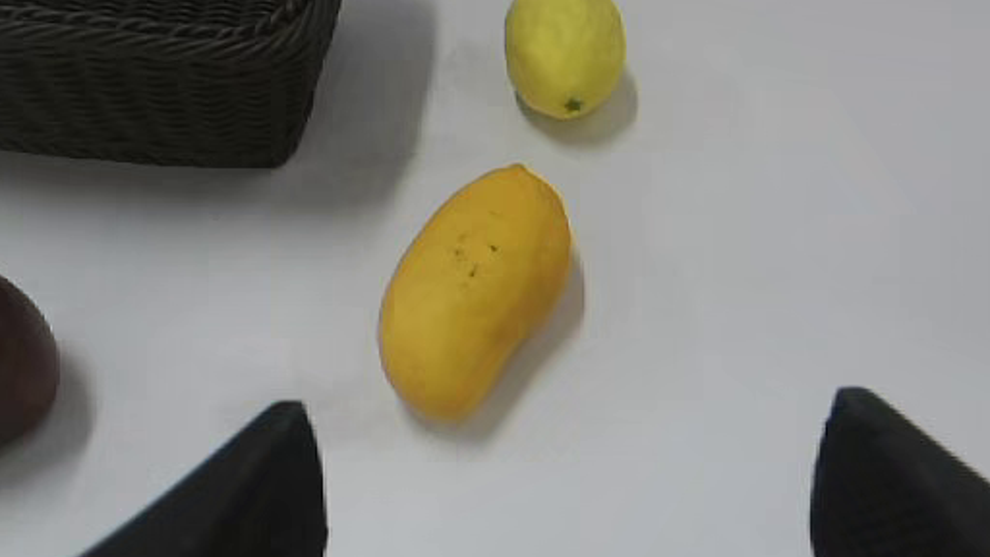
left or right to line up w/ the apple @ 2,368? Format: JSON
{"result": "left"}
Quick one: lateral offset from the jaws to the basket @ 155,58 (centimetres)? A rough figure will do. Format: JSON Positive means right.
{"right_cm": -16}
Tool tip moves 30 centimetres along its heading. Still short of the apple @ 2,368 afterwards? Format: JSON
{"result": false}
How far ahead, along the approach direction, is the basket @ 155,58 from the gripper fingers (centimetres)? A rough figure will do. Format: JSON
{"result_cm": 29}
